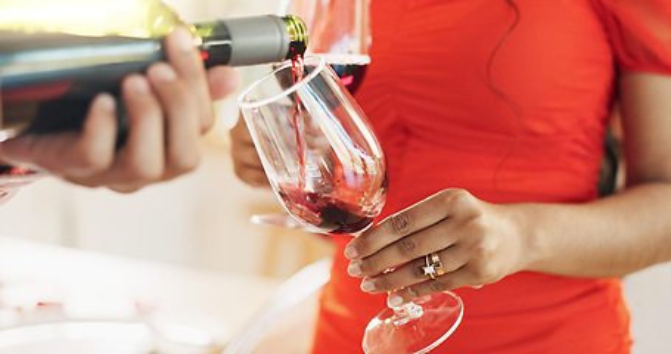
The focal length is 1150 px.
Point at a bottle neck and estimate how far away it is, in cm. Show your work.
Pixel: (251, 40)
Opposite edges: (199, 43), (306, 37)
Span in the image = sqrt((306 - 199)**2 + (43 - 37)**2) = 107 px
Actual span ~ 6.3 cm
Depth = focal length * actual span / span in the image = 1150 * 6.3 / 107 = 67.7 cm
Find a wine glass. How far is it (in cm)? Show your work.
Pixel: (316, 148)
Opposite edges: (275, 70), (360, 230)
Span in the image = sqrt((360 - 275)**2 + (230 - 70)**2) = 181 px
Actual span ~ 11.4 cm
Depth = focal length * actual span / span in the image = 1150 * 11.4 / 181 = 72.4 cm
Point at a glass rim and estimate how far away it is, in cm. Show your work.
Pixel: (283, 92)
Opposite edges: (238, 105), (325, 61)
Span in the image = sqrt((325 - 238)**2 + (105 - 61)**2) = 97 px
Actual span ~ 6.1 cm
Depth = focal length * actual span / span in the image = 1150 * 6.1 / 97 = 72.3 cm
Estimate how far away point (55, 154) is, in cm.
62.8
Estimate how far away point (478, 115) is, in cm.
90.4
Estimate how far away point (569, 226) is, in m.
0.84
